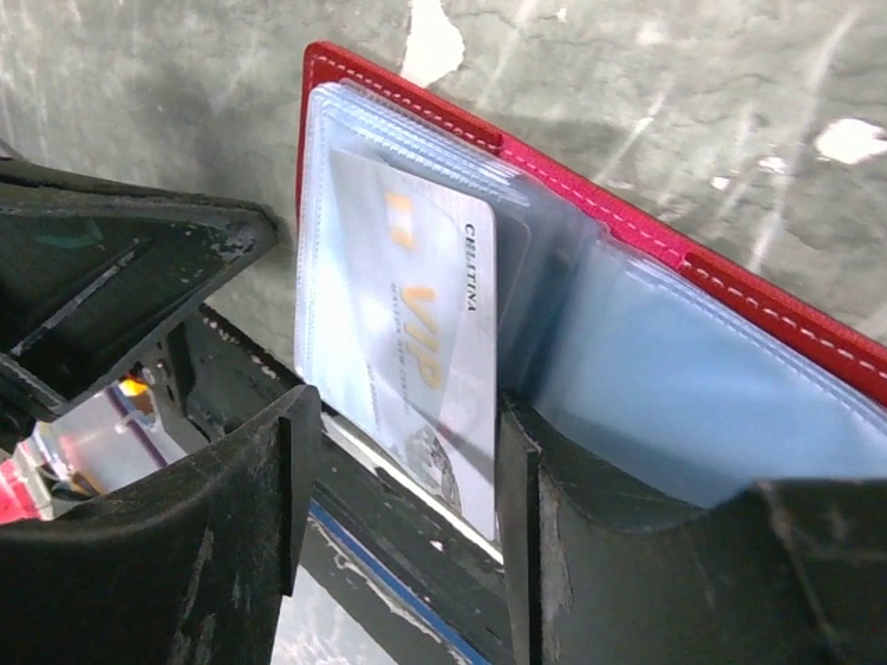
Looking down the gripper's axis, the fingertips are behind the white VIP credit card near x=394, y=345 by 8 mm.
